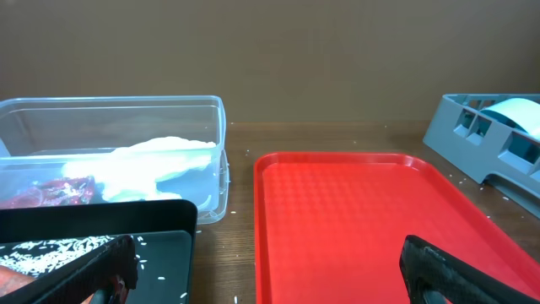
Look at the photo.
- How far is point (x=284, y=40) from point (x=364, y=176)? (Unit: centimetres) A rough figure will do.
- about 31 cm
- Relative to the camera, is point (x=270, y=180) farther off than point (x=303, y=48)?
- no
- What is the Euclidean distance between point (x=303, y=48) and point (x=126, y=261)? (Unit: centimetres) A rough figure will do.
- about 54 cm
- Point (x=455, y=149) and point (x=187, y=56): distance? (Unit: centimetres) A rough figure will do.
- about 54 cm
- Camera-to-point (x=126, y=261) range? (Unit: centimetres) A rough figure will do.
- about 9 cm
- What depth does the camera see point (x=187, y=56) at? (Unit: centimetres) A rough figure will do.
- about 54 cm
